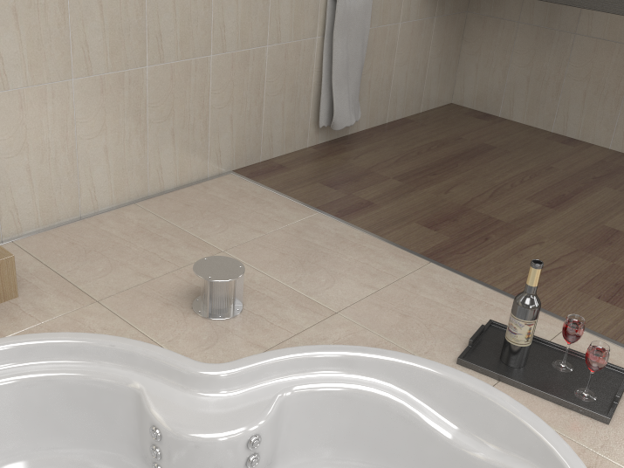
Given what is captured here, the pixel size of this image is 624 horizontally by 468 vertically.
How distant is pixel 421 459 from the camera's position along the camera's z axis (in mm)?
2114

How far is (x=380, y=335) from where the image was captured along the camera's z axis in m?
2.22

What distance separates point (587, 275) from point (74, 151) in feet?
5.86

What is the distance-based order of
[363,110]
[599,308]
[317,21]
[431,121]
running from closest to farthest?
[599,308] → [317,21] → [363,110] → [431,121]

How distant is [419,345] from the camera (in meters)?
2.19

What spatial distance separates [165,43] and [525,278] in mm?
1485

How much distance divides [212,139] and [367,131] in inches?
40.2

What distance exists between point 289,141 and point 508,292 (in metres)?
1.33

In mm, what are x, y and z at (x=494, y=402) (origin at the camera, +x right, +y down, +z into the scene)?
(457, 425, 1972)

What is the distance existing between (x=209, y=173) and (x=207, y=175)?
0.04 feet

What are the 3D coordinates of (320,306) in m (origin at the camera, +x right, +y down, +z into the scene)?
(0.03, 0.22, 2.33)

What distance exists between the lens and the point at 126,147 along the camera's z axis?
9.09 feet

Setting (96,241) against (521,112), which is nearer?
(96,241)

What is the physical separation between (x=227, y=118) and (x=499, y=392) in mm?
1630

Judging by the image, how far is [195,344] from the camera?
2092mm

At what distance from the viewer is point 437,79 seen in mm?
4203

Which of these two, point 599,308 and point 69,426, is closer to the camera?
point 69,426

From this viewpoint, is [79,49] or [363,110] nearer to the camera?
[79,49]

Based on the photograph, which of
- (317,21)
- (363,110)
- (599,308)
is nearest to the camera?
(599,308)

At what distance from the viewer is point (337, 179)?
3.25 meters

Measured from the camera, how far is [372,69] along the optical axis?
3727 millimetres

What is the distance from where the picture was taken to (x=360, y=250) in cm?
268

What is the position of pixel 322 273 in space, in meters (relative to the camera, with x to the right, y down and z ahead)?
(0.03, 0.13, 2.51)
